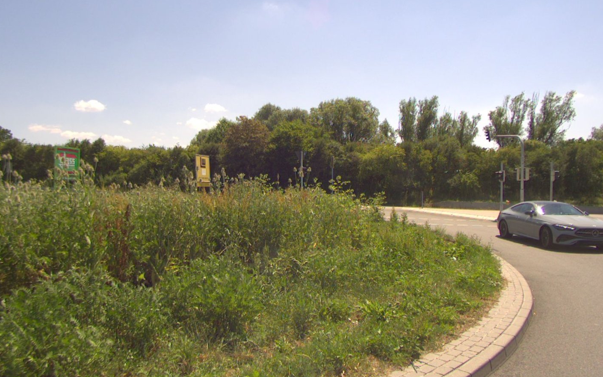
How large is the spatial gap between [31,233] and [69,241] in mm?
619

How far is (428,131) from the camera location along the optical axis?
63.8 metres

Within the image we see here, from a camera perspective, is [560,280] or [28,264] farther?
[560,280]

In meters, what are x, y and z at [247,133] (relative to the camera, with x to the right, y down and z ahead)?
(-6.81, -6.65, 52.99)

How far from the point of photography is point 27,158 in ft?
210

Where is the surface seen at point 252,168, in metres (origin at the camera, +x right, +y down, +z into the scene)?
(-6.34, -2.48, 54.05)

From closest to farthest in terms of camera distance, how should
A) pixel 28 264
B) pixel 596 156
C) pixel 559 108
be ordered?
pixel 28 264
pixel 596 156
pixel 559 108

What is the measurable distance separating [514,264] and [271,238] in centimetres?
635

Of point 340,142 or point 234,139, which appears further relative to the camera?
point 340,142

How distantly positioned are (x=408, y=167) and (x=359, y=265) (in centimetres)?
4604

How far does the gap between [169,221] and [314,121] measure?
58.0m

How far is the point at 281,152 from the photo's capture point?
54091 millimetres

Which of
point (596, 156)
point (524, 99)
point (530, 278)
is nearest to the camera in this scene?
point (530, 278)

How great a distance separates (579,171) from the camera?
167 feet

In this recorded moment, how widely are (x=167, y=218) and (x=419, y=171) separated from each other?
168 feet

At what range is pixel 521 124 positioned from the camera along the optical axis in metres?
60.0

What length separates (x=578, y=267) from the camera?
10532mm

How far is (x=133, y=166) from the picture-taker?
59.3m

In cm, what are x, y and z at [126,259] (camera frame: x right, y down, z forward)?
(-208, 80, 484)

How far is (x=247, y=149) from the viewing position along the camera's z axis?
55.1 metres

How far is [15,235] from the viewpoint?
4.23 meters

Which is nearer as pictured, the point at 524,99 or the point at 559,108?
the point at 559,108

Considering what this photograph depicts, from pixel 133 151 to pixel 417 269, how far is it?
60361 millimetres
